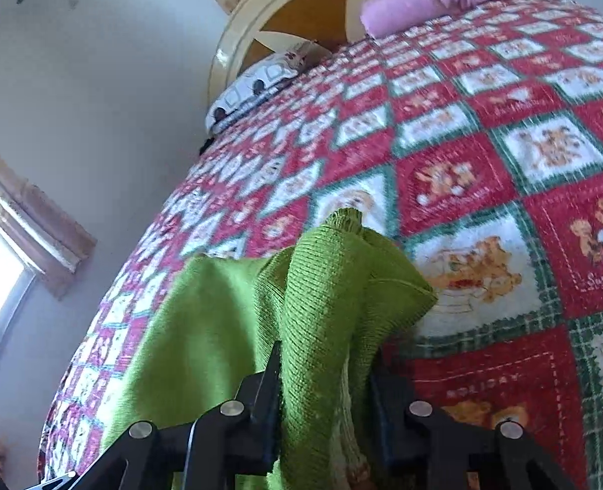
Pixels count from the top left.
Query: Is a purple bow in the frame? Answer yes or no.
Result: No
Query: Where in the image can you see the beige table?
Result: I'd need a view that shows the beige table, and this one doesn't.
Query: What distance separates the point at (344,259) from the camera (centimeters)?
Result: 9.9 cm
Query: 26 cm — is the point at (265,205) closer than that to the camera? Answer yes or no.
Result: No
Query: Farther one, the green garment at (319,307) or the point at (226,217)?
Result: The point at (226,217)
